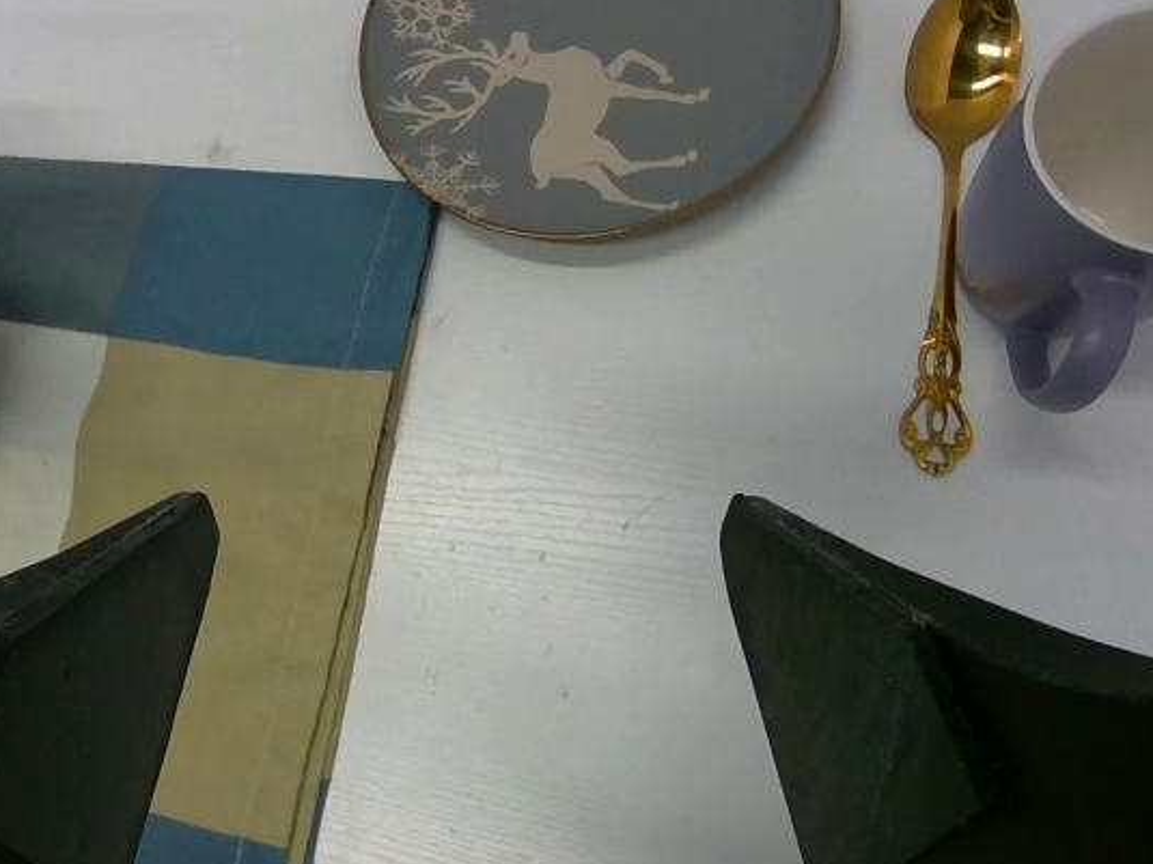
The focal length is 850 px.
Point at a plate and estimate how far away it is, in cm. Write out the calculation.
Position in the image: (600, 52)
Endpoints: (358, 59), (832, 59)
Size in the image = 832 - 358 = 474 px
Actual size ≈ 20.9 cm
Depth = focal length × actual size / size in the image = 850 × 20.9 / 474 = 37.5 cm
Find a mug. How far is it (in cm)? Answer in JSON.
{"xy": [1095, 182], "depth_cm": 28.2}
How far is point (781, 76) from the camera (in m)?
0.354
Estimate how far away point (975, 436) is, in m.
0.314
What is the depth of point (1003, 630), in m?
0.083
